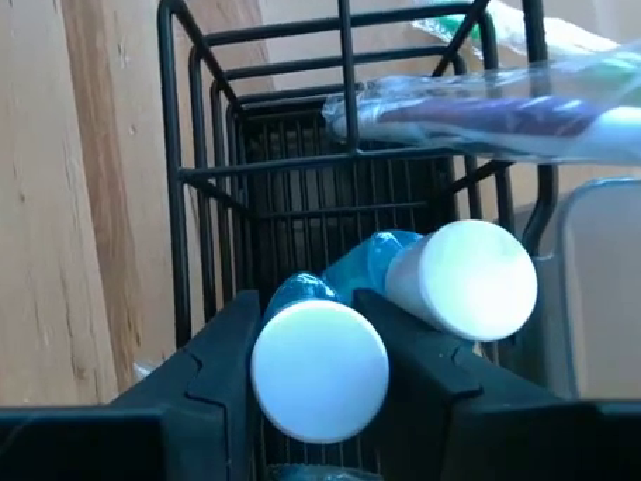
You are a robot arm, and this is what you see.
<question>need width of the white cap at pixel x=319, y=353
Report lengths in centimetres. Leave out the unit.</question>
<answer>2.1</answer>
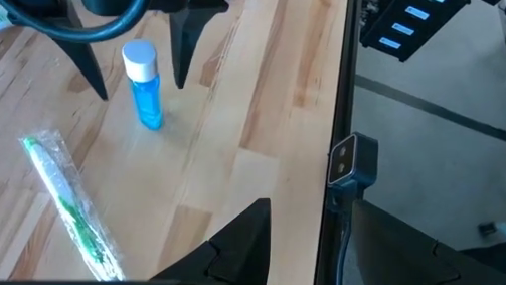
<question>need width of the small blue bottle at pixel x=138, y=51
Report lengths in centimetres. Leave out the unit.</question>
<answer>2.1</answer>
